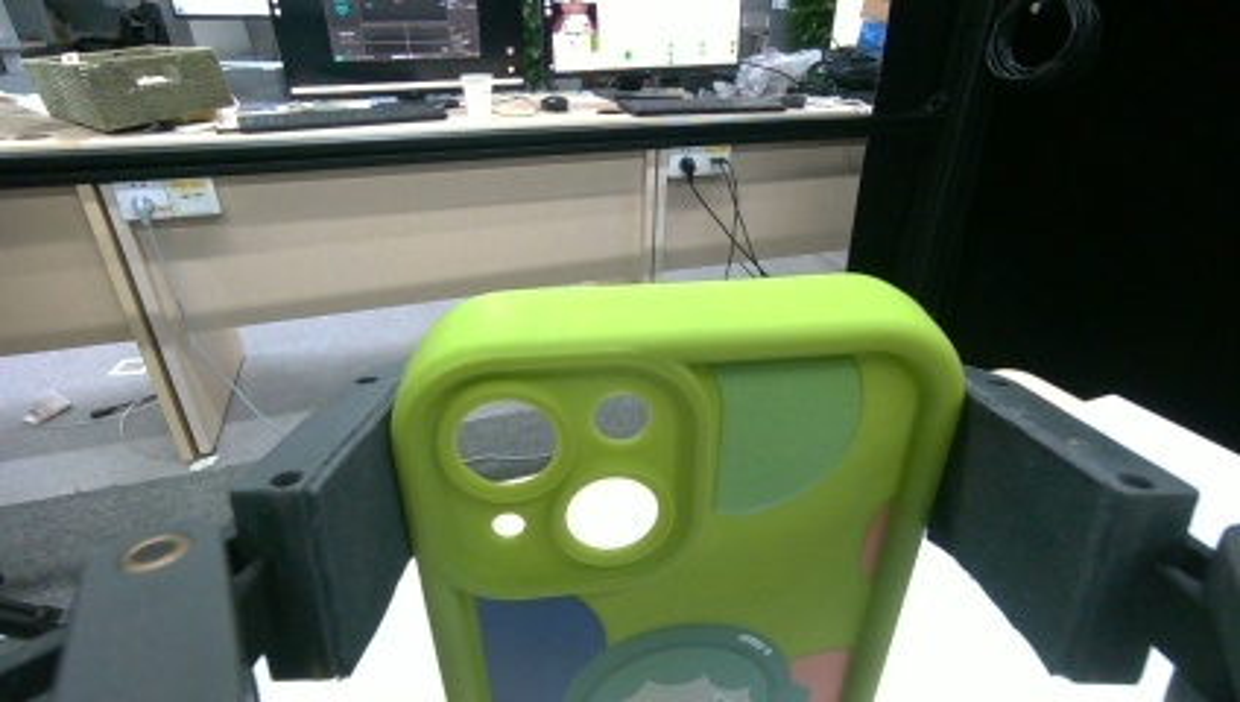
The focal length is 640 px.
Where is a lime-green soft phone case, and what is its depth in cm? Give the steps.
Position in the image: (674, 563)
Edge pixels: (402, 488), (934, 488)
Span in the image = 934 - 402 = 532 px
Actual span ≈ 7.4 cm
Distance from the camera = focal length * actual span / span in the image = 640 * 7.4 / 532 = 8.9 cm
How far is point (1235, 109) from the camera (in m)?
0.913
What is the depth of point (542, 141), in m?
1.065
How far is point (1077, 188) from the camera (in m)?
1.128
